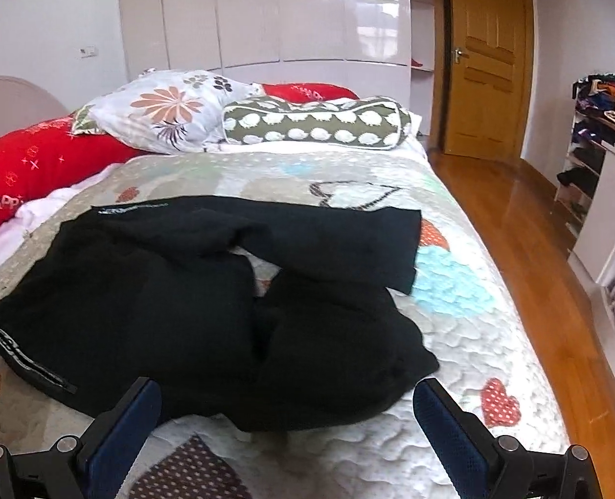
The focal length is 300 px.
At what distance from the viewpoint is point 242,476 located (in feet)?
0.431

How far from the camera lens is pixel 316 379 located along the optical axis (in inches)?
6.01

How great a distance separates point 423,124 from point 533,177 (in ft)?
3.739

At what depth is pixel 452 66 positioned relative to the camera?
6.523 ft

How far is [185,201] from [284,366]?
0.328m

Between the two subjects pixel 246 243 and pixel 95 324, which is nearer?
pixel 95 324

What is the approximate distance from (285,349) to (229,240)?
0.133 metres

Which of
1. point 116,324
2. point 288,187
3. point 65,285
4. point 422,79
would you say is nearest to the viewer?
point 116,324

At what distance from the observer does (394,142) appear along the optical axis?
605 mm

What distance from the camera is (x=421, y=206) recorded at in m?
0.371

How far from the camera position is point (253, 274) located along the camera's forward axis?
264 millimetres

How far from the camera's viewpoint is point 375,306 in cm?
22.3

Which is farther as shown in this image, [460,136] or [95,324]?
[460,136]

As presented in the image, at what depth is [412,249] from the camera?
0.909 ft

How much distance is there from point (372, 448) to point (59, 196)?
770 mm

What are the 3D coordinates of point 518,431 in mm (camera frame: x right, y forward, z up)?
(156, 147, -121)

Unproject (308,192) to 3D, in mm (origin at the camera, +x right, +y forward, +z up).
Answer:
(3, 416, 80)

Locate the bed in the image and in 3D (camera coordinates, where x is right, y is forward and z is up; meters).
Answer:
(328, 483), at (0.014, 0.128, -0.126)
